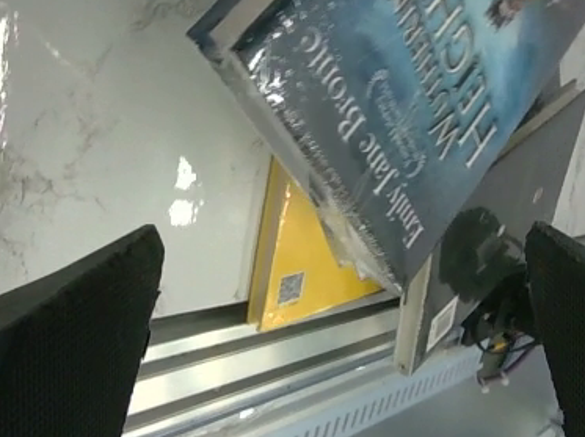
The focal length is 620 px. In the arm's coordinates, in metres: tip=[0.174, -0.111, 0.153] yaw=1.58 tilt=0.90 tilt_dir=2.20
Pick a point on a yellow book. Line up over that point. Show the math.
Yellow book: at (297, 281)
Spot straight below the gripper: (73, 95)
Gap right in the picture ~ 0.103 m
Gap up in the picture ~ -0.136 m
Picture right, in the arm's axes = (cos(yaw), sin(yaw)) = (cos(1.58), sin(1.58)) = (-0.009, 1.000)
Picture up, in the arm's axes = (-sin(yaw), cos(yaw)) = (-1.000, -0.009)
Move = gap right * picture right + gap up * picture up = 0.103 * (-0.009, 1.000) + (-0.136) * (-1.000, -0.009) = (0.135, 0.104) m
Goal = tip + move = (0.174, -0.111) + (0.135, 0.104) = (0.309, -0.007) m
Distance to move = sqrt(0.135**2 + 0.104**2) = 0.170 m
Already lined up (within 0.02 m)? 0.170 >= 0.02, so no
